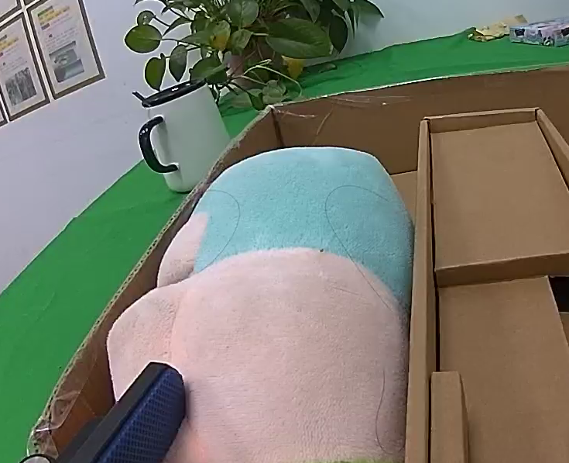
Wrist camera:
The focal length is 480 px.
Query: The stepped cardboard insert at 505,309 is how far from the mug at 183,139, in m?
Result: 0.410m
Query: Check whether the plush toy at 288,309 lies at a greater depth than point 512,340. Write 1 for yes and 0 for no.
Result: 0
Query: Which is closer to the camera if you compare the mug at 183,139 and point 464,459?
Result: Point 464,459
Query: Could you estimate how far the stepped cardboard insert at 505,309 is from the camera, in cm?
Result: 16.7cm
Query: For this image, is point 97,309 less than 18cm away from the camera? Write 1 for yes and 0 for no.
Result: 0
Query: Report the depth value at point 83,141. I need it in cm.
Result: 142.4cm
